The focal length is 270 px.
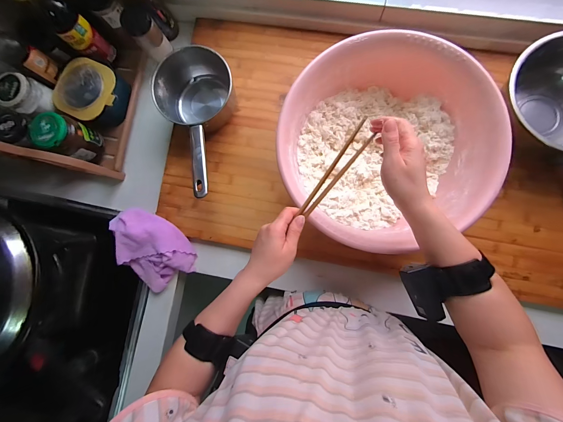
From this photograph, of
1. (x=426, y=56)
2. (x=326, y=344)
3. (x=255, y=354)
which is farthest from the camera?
(x=426, y=56)

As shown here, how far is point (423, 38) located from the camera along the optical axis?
41.8cm

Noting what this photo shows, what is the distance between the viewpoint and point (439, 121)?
0.488m

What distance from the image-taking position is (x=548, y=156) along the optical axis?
52.3 cm

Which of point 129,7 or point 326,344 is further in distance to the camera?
point 129,7

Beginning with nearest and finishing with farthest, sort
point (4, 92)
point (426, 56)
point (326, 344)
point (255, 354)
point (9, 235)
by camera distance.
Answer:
point (255, 354) < point (326, 344) < point (9, 235) < point (426, 56) < point (4, 92)

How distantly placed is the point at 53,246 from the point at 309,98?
524 mm

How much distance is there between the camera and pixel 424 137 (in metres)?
0.501

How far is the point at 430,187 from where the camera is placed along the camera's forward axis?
0.515 metres

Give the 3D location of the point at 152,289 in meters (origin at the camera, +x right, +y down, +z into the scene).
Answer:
(-0.257, 0.156, 0.527)

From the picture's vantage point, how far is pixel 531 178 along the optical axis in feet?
1.771

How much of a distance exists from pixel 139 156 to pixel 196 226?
0.209m

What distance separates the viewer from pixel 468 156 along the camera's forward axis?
467 millimetres

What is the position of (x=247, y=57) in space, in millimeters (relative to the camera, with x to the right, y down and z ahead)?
(-74, -332, 574)

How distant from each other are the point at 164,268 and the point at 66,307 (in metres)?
0.182

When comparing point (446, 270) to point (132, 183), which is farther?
point (132, 183)

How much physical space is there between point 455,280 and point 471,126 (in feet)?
0.954

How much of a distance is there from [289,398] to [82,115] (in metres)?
0.603

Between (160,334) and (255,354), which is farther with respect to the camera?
(160,334)

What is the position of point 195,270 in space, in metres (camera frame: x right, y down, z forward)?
(-0.179, 0.124, 0.550)

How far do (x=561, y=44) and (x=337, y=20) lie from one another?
40.3cm

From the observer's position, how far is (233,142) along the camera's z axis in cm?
55.3

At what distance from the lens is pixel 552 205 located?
528 millimetres
